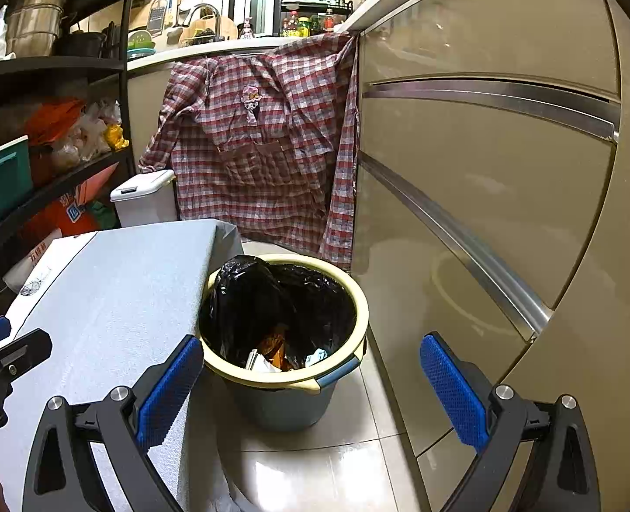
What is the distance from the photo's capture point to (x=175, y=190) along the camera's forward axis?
3.070 feet

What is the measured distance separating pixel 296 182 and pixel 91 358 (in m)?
0.788

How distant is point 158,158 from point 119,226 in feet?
1.167

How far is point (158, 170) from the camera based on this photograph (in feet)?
2.872

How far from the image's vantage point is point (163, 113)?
2.526 ft

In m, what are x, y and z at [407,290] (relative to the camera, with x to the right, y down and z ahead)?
(0.152, 0.056, 0.419)

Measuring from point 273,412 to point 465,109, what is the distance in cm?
51.4

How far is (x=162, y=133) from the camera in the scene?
2.640ft

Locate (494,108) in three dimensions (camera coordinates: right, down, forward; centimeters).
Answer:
(17.4, -14.4, 18.7)

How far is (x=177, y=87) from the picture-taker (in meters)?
0.736

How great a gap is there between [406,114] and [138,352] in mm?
515

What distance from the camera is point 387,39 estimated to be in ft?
1.235

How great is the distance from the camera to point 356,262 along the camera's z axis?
27.92 inches

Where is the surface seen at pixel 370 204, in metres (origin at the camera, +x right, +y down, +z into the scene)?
(0.123, -0.115, 0.584)

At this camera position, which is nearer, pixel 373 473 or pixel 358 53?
pixel 373 473

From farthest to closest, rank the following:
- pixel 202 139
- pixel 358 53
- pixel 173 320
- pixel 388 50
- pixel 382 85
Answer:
pixel 202 139
pixel 358 53
pixel 382 85
pixel 388 50
pixel 173 320

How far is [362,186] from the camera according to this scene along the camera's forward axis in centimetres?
62.4

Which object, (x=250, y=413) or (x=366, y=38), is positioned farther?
(x=366, y=38)

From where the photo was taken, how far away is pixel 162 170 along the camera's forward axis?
88.5cm

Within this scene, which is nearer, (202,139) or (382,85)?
(382,85)

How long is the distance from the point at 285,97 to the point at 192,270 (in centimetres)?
55.4

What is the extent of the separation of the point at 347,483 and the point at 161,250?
57.9 cm

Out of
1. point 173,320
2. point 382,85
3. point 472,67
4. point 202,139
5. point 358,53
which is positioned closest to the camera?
point 472,67
